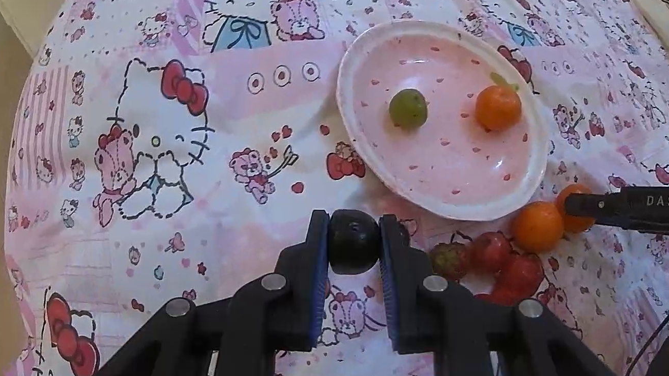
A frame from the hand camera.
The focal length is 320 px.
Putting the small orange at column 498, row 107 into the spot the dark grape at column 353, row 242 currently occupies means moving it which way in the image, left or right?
left
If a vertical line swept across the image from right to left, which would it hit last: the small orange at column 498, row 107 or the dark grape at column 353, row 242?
the dark grape
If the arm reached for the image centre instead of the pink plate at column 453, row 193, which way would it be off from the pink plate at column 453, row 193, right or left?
left
